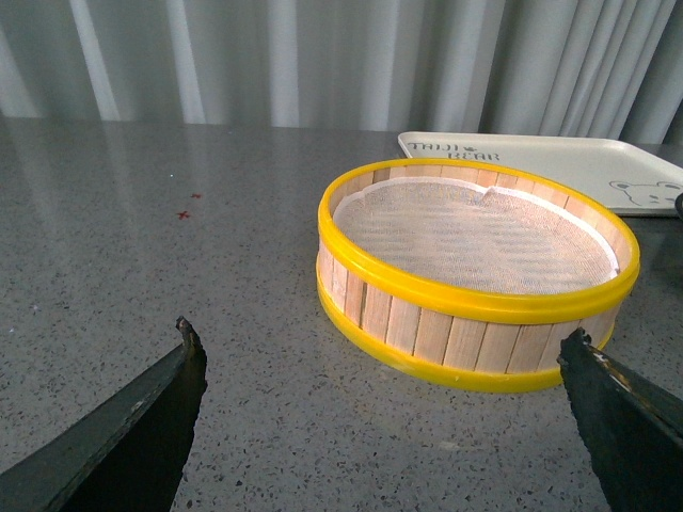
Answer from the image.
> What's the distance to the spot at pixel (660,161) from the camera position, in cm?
62.8 centimeters
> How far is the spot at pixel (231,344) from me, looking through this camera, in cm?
26.8 centimeters
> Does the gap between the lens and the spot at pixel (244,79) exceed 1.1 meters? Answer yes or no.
No
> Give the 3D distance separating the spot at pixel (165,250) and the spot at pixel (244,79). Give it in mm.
440 millimeters
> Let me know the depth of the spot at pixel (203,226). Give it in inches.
15.9 inches
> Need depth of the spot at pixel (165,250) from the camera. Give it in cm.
36.4 centimeters
